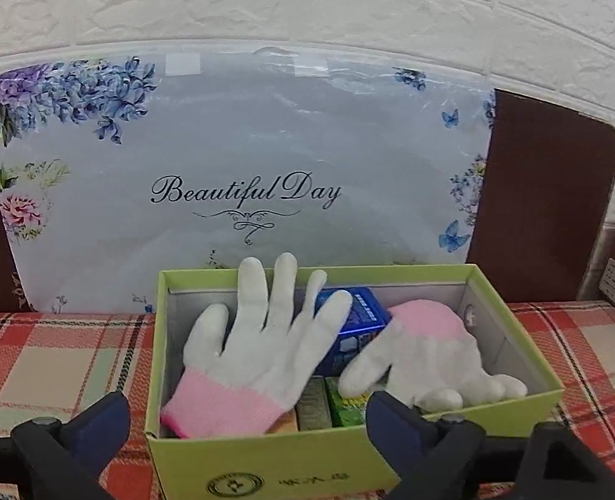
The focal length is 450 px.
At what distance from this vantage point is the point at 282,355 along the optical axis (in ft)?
1.006

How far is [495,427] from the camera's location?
264 millimetres

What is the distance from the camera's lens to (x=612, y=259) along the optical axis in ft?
1.722

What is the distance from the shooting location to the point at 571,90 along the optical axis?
0.427 metres

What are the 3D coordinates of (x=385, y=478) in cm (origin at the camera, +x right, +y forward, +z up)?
(5.7, 27.3, -15.2)

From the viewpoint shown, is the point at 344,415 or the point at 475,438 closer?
the point at 475,438

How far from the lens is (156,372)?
0.823ft

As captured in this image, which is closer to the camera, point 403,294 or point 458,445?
point 458,445

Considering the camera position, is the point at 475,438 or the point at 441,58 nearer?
the point at 475,438

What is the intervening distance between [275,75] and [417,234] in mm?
212

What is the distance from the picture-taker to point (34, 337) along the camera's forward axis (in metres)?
0.380

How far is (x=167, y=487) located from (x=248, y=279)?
165 millimetres

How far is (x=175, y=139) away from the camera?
0.367 m

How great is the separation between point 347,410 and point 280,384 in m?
0.052

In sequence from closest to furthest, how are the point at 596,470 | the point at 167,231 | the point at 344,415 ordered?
the point at 596,470 → the point at 344,415 → the point at 167,231

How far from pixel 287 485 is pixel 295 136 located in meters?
0.279

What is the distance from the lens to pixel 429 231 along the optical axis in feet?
1.490

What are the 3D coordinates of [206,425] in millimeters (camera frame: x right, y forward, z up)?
(-59, 250, -105)

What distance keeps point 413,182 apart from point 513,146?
12.2 centimetres

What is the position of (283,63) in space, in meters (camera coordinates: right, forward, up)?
(-0.017, 0.359, 0.158)

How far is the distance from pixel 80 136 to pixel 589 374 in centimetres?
55.5

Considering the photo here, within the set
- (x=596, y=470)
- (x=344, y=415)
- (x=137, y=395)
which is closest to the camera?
(x=596, y=470)

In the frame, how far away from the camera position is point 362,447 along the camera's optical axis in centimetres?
24.5
